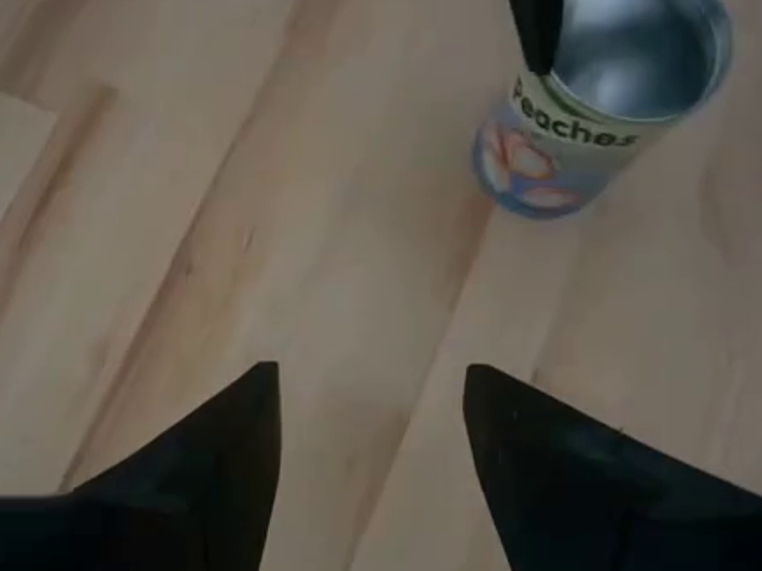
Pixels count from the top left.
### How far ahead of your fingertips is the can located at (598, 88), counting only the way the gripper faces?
11.8 cm.

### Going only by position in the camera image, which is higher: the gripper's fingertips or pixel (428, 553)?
The gripper's fingertips.

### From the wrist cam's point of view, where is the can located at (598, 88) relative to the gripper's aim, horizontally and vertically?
Right: 8.5 cm, up: 5.6 cm.

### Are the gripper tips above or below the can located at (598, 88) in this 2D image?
Below.

